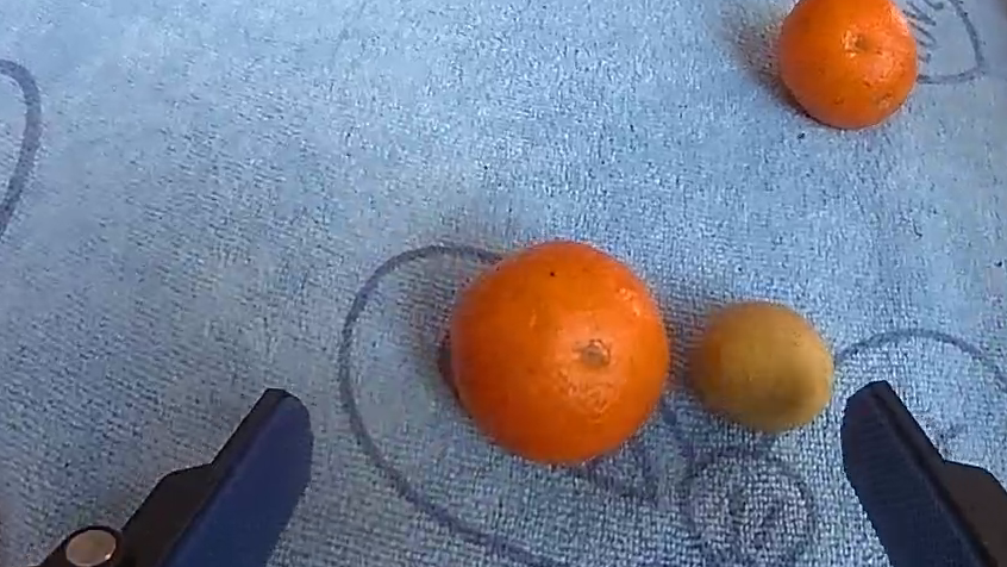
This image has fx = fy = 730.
[request] Someone behind the camera has a finger on the small yellow-tan fruit at pixel <758, 365>. Should I tell them to slide it left or right to reach the big orange at pixel <560, 343>?
[reply] left
[request] From the camera's view, is it untrue that the small yellow-tan fruit at pixel <758, 365> is not to the right of the big orange at pixel <560, 343>?
[reply] yes
